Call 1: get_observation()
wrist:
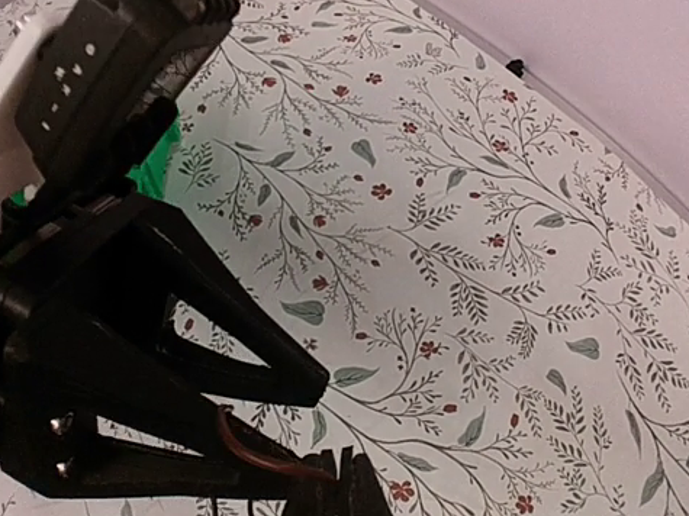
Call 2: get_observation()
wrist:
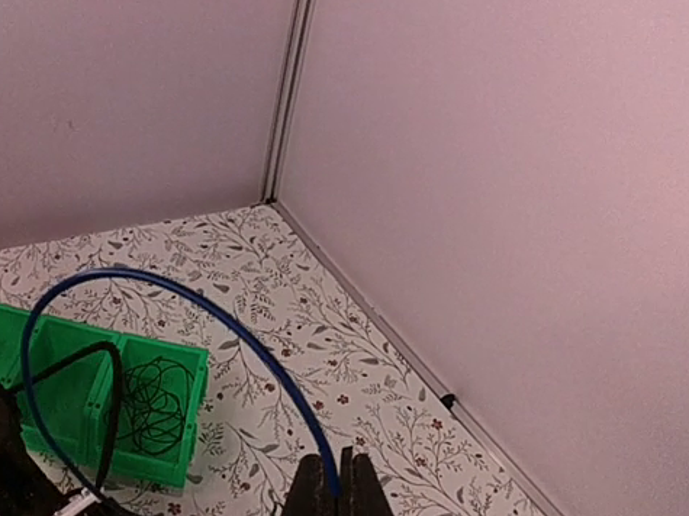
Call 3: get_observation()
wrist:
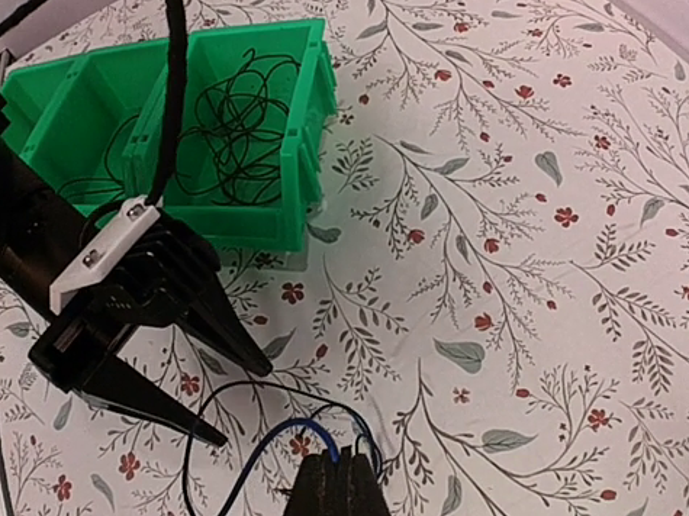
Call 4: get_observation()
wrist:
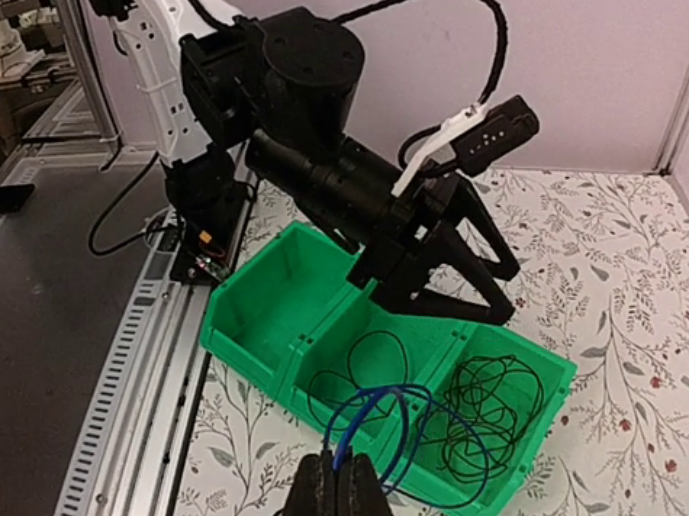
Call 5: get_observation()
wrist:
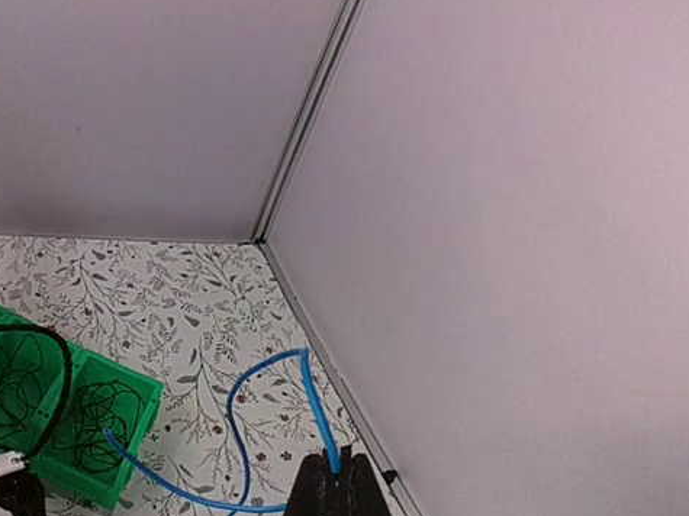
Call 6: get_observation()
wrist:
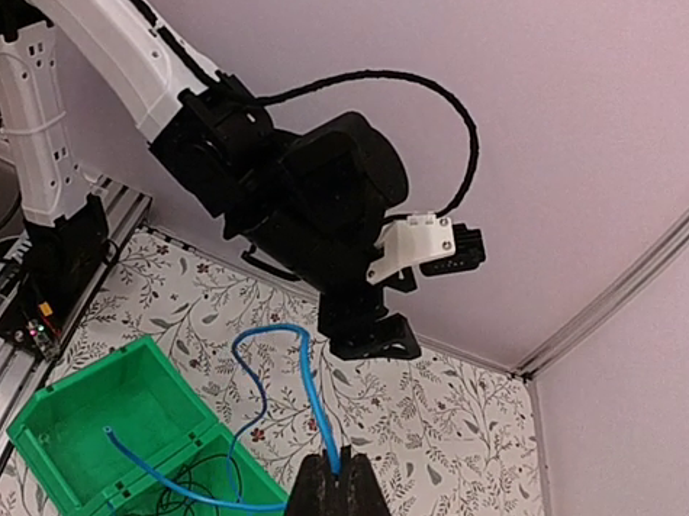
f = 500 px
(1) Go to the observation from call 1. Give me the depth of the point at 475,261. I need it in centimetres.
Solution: Estimated at 39.6cm.
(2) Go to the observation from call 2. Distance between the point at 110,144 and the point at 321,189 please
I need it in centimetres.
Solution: About 42.0cm apart.
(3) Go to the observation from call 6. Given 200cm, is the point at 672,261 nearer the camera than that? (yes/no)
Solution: yes
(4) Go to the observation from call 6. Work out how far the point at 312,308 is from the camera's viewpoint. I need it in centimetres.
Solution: Looks like 72.7cm.
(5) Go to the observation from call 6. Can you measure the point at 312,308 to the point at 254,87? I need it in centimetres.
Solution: Somewhere around 32.7cm.
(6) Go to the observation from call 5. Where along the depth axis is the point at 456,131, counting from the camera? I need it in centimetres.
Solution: About 67.2cm.
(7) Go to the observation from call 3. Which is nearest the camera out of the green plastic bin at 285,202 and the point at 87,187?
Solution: The green plastic bin at 285,202, it seems.
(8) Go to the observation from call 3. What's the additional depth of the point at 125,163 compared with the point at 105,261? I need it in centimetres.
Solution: 16.5cm, approximately.
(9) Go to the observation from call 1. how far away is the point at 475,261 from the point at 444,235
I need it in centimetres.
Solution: Just about 3.4cm.
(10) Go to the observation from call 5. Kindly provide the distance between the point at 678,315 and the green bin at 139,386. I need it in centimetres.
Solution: ~64.7cm
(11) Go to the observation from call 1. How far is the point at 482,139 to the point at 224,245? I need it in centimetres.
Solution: That's roughly 26.1cm.
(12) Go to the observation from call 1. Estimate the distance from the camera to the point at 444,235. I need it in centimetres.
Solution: The camera is 40.6cm from the point at 444,235.
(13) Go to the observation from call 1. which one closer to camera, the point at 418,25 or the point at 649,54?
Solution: The point at 649,54 is closer to the camera.
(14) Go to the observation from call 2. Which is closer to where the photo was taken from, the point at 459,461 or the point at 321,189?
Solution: The point at 459,461 is nearer.
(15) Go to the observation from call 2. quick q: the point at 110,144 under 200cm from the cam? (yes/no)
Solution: yes
